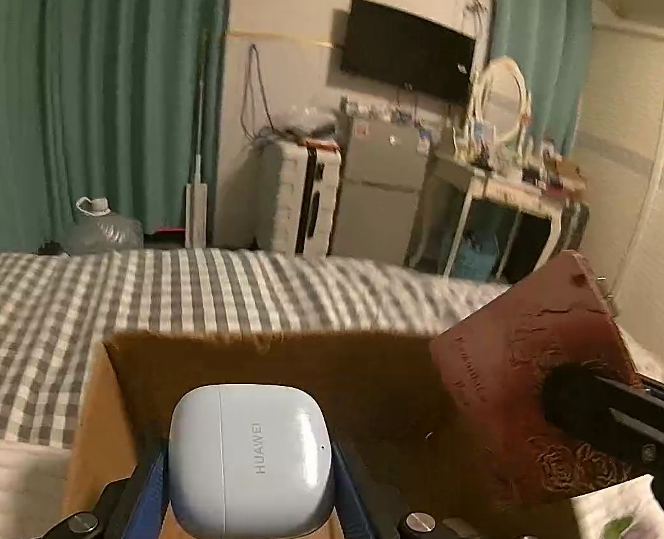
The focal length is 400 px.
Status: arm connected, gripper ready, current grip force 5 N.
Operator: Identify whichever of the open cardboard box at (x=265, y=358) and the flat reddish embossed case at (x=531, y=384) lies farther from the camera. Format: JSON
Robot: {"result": "open cardboard box"}
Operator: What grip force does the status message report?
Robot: The reported grip force is 5 N.
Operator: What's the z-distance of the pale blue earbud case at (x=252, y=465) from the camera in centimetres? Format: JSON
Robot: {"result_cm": 8.9}
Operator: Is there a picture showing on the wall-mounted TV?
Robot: No, the TV screen is dark.
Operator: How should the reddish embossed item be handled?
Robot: Hold it gently but securely so its embossed surface isn't scratched or creased.
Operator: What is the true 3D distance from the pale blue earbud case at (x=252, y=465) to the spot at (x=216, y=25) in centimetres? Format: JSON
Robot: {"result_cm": 206.8}
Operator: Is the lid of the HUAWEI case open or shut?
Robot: Shut.
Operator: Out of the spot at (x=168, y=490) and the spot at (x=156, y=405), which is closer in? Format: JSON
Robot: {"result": "spot at (x=168, y=490)"}
